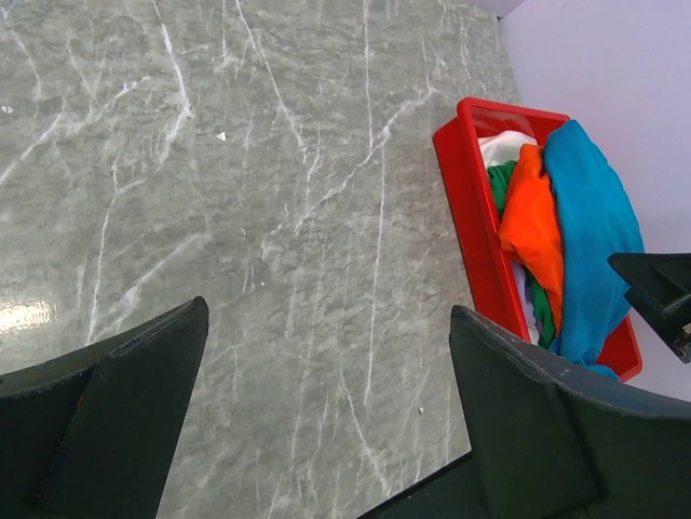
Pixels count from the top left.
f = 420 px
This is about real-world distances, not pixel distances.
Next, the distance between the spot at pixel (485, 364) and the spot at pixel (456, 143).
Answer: about 0.519m
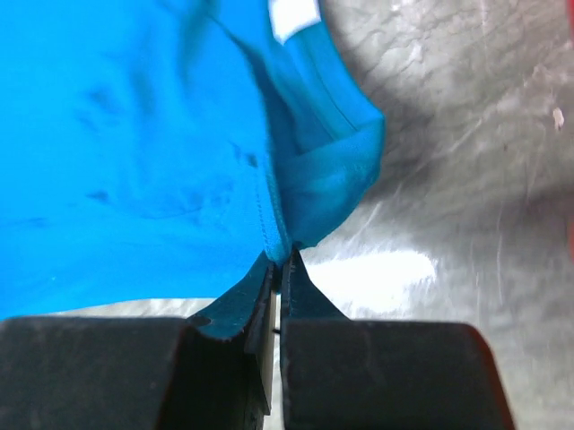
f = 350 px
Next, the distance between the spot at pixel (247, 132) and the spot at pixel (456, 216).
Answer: about 0.122m
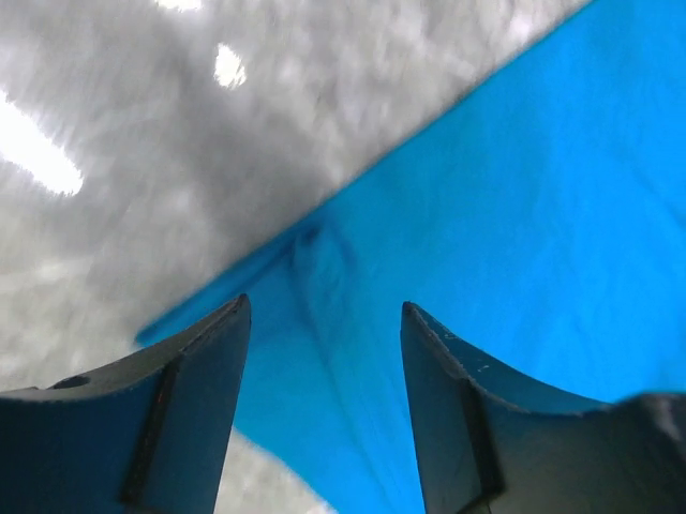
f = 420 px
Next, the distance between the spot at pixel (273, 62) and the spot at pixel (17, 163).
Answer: about 0.097m
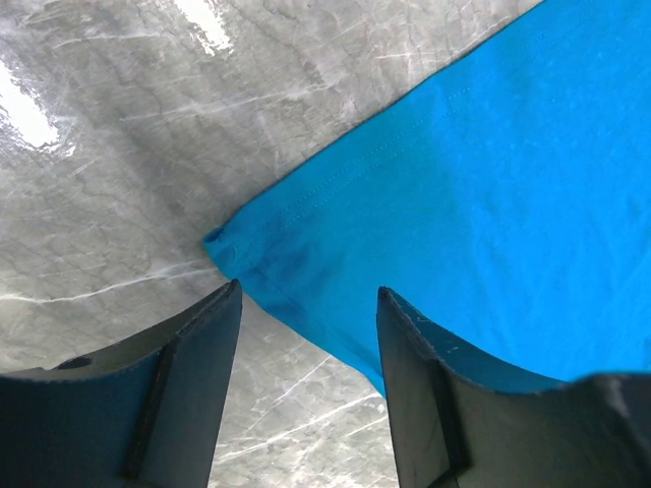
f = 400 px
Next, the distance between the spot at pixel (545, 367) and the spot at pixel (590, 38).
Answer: about 0.259m
